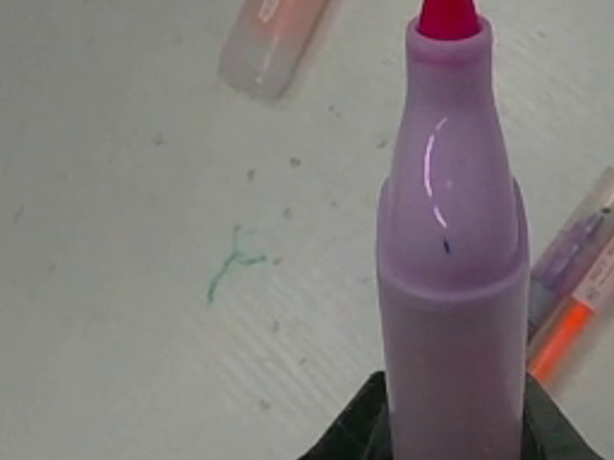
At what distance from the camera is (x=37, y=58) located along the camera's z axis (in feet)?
1.15

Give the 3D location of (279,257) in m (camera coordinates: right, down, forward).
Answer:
(-0.008, 0.009, 0.300)

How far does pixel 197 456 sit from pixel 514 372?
220mm

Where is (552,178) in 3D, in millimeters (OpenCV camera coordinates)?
(72, -15, 270)

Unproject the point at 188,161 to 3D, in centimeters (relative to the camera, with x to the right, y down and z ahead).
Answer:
(-3.7, -2.2, 31.8)

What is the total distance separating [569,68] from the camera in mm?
273

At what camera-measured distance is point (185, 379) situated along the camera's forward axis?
1.004 ft

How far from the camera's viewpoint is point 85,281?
0.33 m

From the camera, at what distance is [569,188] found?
10.54 inches

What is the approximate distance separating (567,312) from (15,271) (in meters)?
0.19

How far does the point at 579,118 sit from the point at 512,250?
0.20 metres

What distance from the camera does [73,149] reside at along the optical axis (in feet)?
1.10

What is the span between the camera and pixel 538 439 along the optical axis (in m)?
0.11

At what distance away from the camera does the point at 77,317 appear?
325 millimetres

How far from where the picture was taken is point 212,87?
1.049 ft

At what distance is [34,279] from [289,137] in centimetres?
10.1

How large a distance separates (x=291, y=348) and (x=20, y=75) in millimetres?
143

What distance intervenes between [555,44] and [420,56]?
8.30 inches
